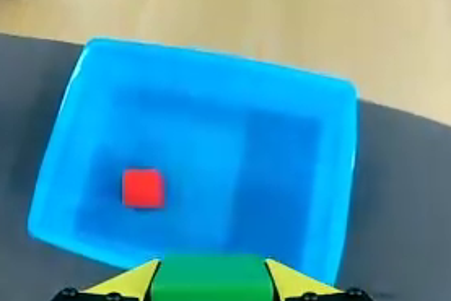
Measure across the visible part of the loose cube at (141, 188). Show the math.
Actual span ≈ 3.5 cm
Endpoints: (122, 188), (165, 188)
Span in the image = 165 - 122 = 43 px
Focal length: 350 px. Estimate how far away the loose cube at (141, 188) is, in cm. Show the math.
Distance = focal length × actual span / span in the image = 350 × 3.5 / 43 = 28.5 cm
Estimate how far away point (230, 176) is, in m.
0.304
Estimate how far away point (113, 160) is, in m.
0.307
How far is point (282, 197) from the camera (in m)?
0.298
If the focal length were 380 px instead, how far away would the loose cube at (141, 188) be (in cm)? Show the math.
Distance = focal length × actual span / span in the image = 380 × 3.5 / 43 = 30.9 cm
